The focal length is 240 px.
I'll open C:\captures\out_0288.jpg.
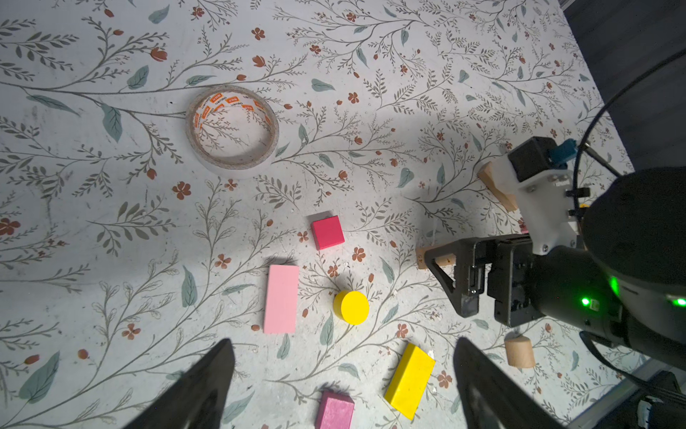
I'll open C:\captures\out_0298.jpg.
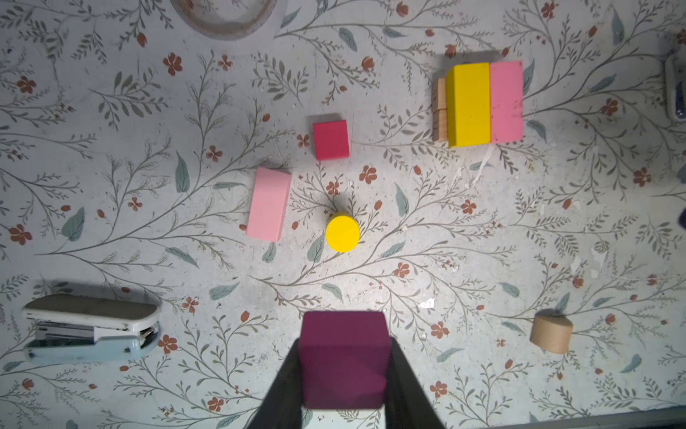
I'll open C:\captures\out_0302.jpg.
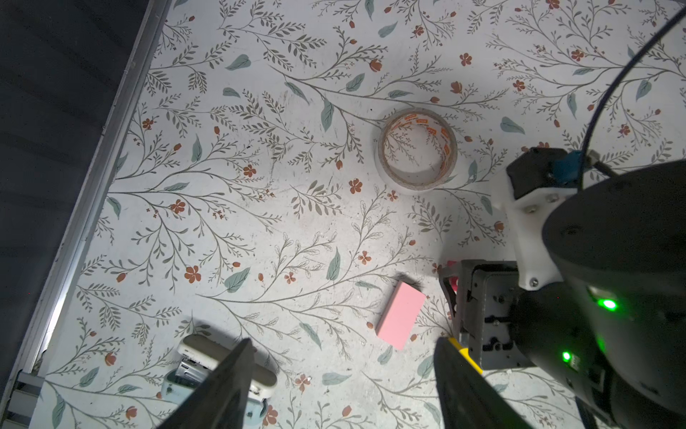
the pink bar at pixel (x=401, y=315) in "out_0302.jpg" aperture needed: 3.3 cm
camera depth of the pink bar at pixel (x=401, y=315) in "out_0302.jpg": 25.6 cm
